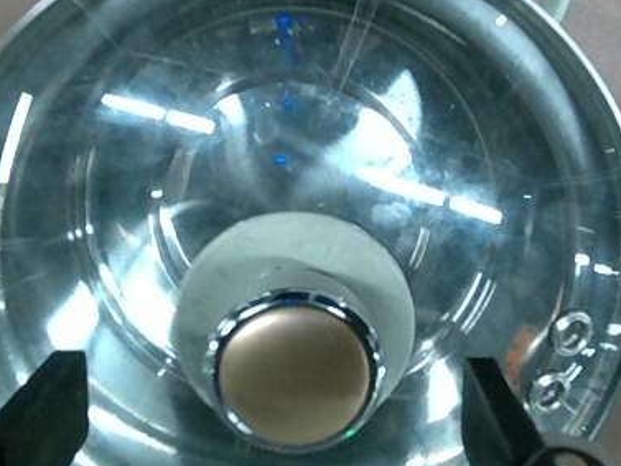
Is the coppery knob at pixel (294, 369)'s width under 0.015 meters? No.
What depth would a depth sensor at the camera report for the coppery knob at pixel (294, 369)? 0.152 meters.
